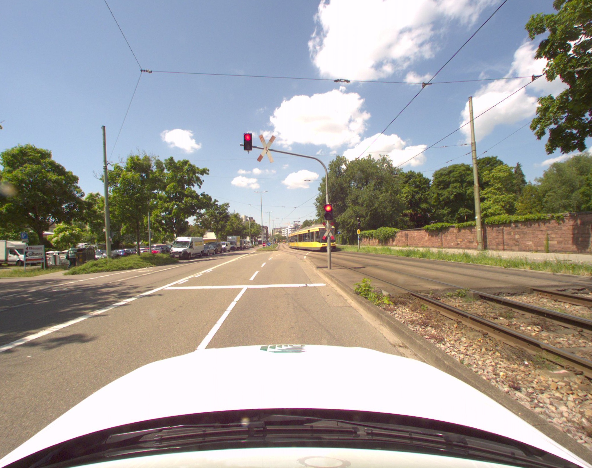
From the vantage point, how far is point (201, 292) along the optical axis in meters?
8.31

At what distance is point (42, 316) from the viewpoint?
18.8ft

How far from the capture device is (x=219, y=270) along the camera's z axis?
15415 millimetres

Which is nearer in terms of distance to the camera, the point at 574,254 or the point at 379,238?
the point at 574,254

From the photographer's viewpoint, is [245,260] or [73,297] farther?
[245,260]

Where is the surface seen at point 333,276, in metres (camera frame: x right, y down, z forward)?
(1.34, 1.56, 10.32)

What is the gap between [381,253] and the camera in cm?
2309

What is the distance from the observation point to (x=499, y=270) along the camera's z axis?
424 inches

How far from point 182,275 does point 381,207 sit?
4266 cm

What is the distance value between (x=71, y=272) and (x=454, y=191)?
83683mm

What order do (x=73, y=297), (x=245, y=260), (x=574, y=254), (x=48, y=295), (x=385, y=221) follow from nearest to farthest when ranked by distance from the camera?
(x=73, y=297), (x=48, y=295), (x=574, y=254), (x=245, y=260), (x=385, y=221)

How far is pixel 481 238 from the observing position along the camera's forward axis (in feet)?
65.8

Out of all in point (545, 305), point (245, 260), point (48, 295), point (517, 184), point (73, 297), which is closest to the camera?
point (545, 305)

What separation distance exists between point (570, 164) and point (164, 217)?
8785 cm

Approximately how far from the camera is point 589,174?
6012 centimetres

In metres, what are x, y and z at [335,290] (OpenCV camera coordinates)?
(1.14, 1.67, 8.28)

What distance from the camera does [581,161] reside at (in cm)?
6242

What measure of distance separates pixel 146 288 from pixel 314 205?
2138 inches

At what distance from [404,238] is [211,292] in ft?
96.8

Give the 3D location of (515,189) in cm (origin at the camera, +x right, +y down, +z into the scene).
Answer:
(5400, -1086, 7263)

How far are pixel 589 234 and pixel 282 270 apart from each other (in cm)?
1459

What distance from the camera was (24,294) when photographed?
944 cm

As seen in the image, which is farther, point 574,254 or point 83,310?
point 574,254
